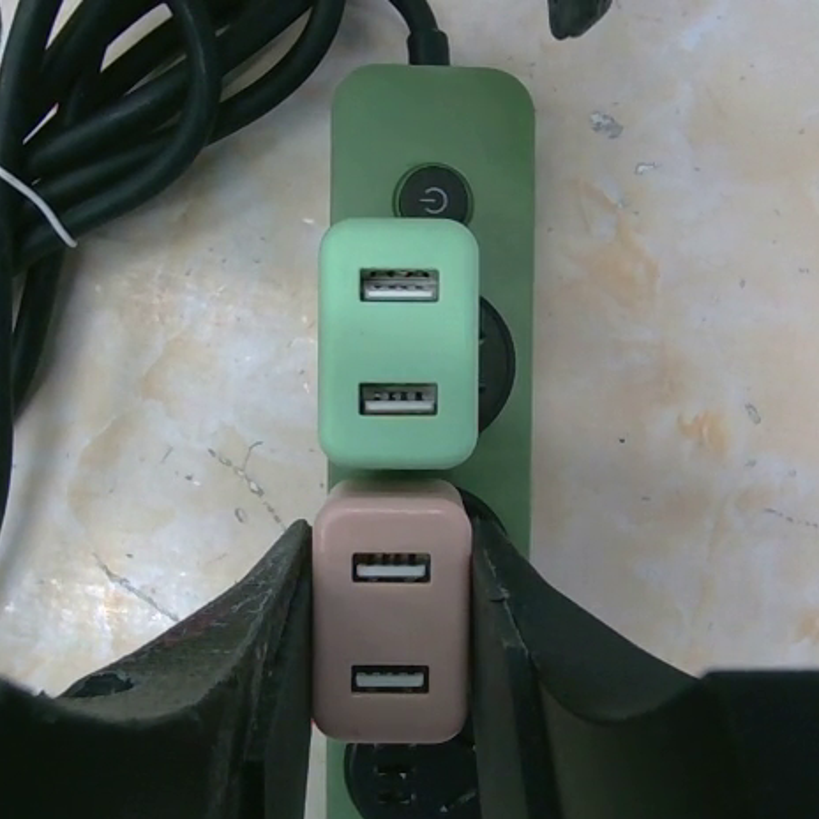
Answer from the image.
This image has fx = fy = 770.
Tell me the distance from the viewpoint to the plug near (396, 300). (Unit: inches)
5

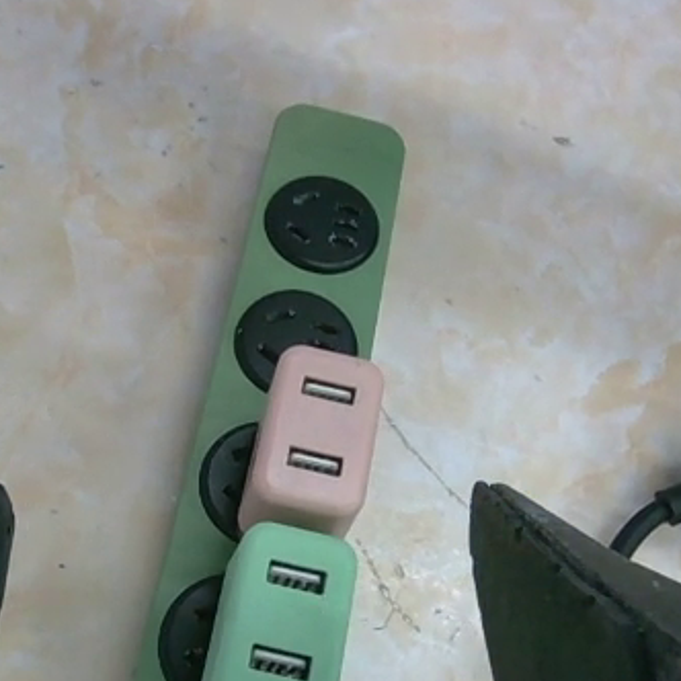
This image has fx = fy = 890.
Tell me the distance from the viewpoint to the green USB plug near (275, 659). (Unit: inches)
7

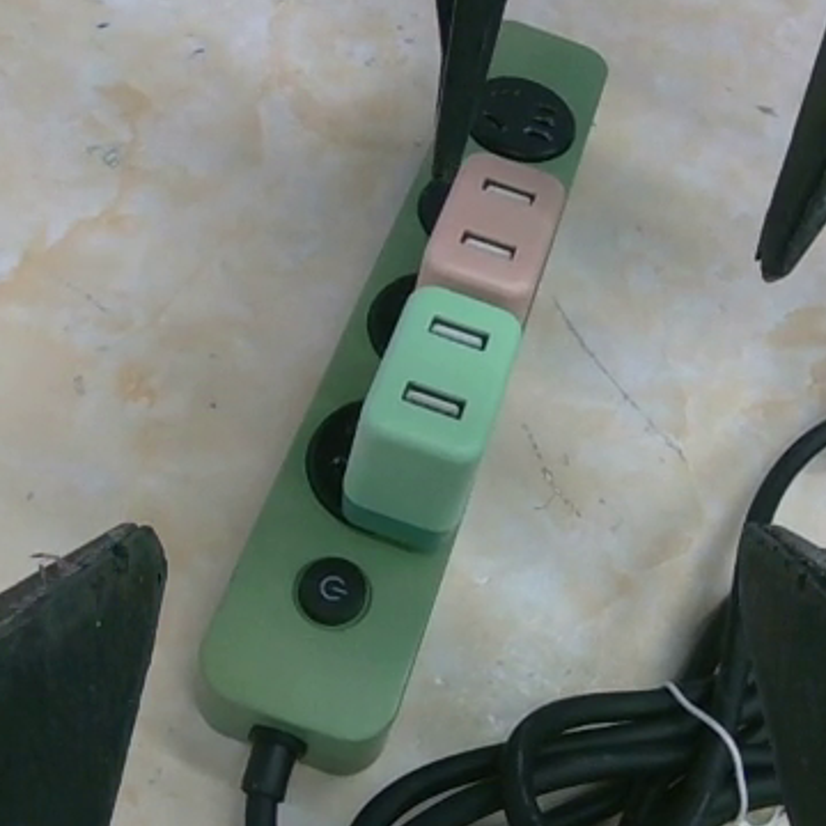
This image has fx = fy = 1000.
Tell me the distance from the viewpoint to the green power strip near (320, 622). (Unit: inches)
9

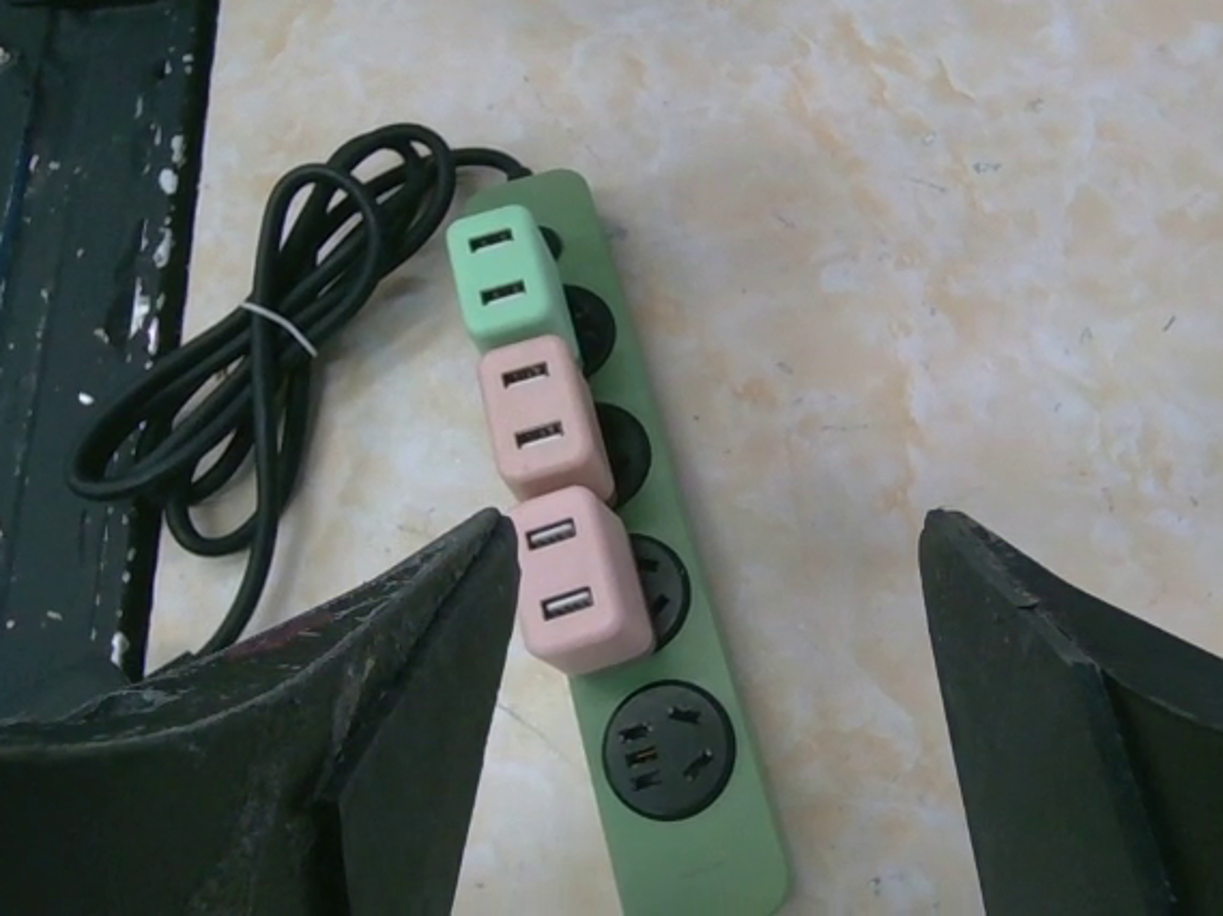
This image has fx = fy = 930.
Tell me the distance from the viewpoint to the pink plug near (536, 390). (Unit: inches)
10

